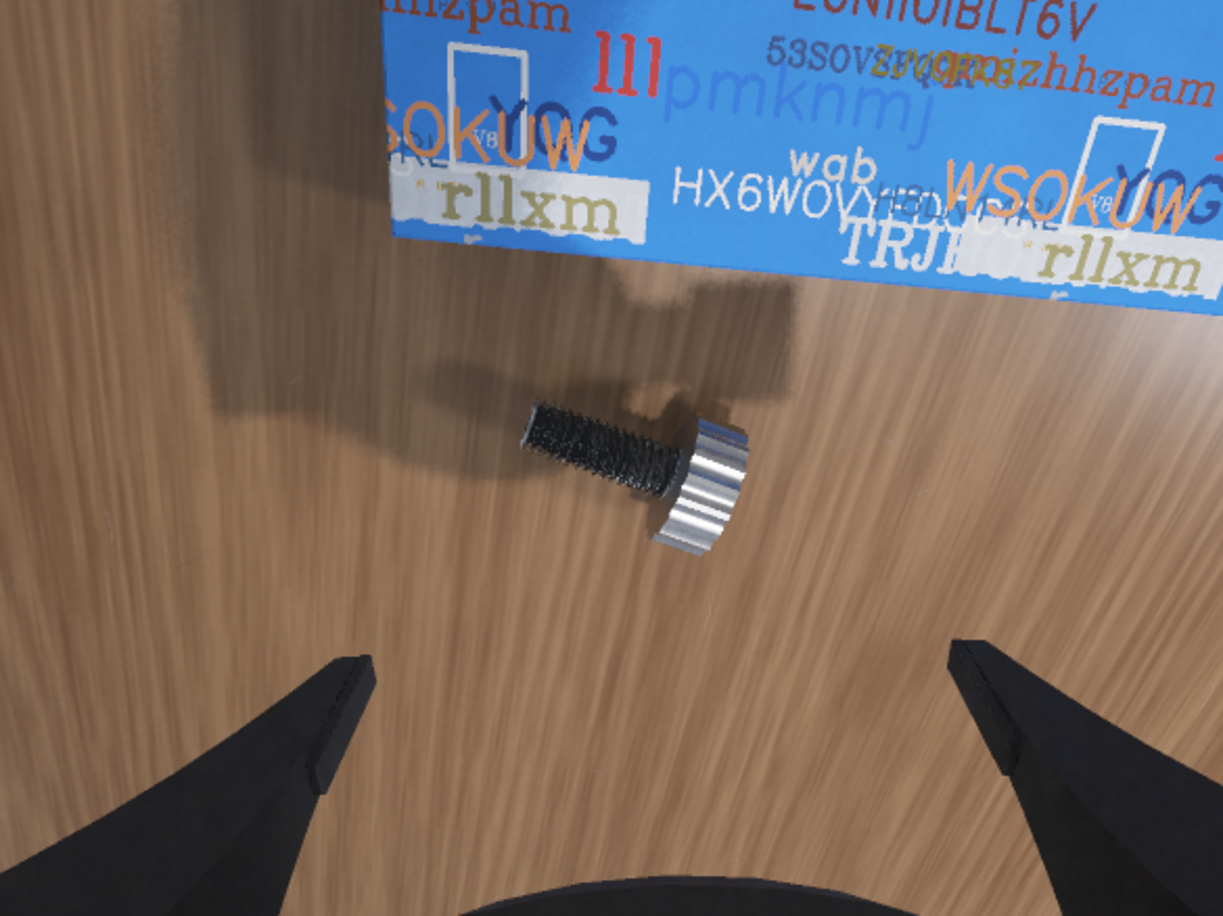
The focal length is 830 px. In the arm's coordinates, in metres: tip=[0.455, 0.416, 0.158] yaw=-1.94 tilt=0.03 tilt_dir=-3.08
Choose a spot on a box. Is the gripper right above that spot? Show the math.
Box: at (887, 141)
Spot straight below the gripper: (650, 381)
Offset right in the picture ≈ 0.053 m
Offset up in the picture ≈ 0.066 m
Picture right, in the arm's axes = (cos(yaw), sin(yaw)) = (cos(-1.94), sin(-1.94)) = (-0.361, -0.933)
Picture up, in the arm's axes = (-sin(yaw), cos(yaw)) = (0.933, -0.361)
Move = offset right × picture right + offset up × picture up = 0.053 × (-0.361, -0.933) + 0.066 × (0.933, -0.361) = (0.042, -0.073) m
Target = tip + move = (0.455, 0.416) + (0.042, -0.073) = (0.497, 0.343) m
Distance to move = √(0.042² + (-0.073)²) = 0.084 m
Lined up (within 0.02 m)? 0.084 ≥ 0.02, so no
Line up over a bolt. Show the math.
Bolt: at (674, 475)
Spot straight below the gripper: (650, 381)
Offset right in the picture ≈ 0.006 m
Offset up in the picture ≈ -0.018 m
Picture right, in the arm's axes = (cos(yaw), sin(yaw)) = (cos(-1.94), sin(-1.94)) = (-0.361, -0.933)
Picture up, in the arm's axes = (-sin(yaw), cos(yaw)) = (0.933, -0.361)
Move = offset right × picture right + offset up × picture up = 0.006 × (-0.361, -0.933) + (-0.018) × (0.933, -0.361) = (-0.019, 0.001) m
Target = tip + move = (0.455, 0.416) + (-0.019, 0.001) = (0.436, 0.417) m
Distance to move = √((-0.019)² + 0.001²) = 0.019 m
Lined up already (within 0.02 m)? 0.019 < 0.02, so yes
